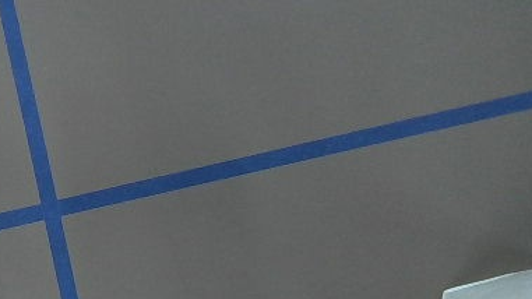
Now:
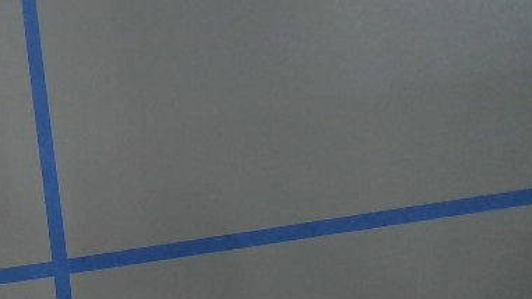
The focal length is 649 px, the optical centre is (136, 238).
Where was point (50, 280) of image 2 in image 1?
[41, 224]
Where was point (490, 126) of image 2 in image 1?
[508, 20]
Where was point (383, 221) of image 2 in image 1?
[395, 134]
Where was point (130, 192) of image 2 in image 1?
[119, 122]
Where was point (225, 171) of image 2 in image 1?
[221, 91]
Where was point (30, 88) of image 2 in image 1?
out of view
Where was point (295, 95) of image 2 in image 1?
[293, 0]
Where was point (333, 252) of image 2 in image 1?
[342, 171]
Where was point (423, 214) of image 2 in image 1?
[438, 123]
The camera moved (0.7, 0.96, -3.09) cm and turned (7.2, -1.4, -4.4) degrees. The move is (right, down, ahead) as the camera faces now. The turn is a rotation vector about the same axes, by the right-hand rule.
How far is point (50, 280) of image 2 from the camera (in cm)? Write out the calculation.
Same point in image 1: (41, 224)
Lens distortion: small
Corrected for the turn = (41, 224) rotated by (-7.2, 1.4, 4.4) degrees = (55, 299)
Disparity in y = 299 - 280 = 19 px
Pixels from centre = 299 - 238 = 61 px
Depth = (focal length * move down - pixels from centre * move ahead) / disparity = (649 * 0.96 - 61 * (-3.09)) / 19 = (623.04 - (-188.49)) / 19 = 811.53 / 19 = 42.7 cm
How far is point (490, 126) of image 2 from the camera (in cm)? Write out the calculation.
Same point in image 1: (508, 20)
Lens distortion: small
Corrected for the turn = (508, 20) rotated by (-7.2, 1.4, 4.4) degrees = (530, 134)
Disparity in x = 530 - 490 = 40 px
Pixels from centre = 530 - 136 = 394 px
Depth = (focal length * move right - pixels from centre * move ahead) / disparity = (649 * 0.7 - 394 * (-3.09)) / 40 = (454.3 - (-1217.46)) / 40 = 1671.76 / 40 = 41.8 cm
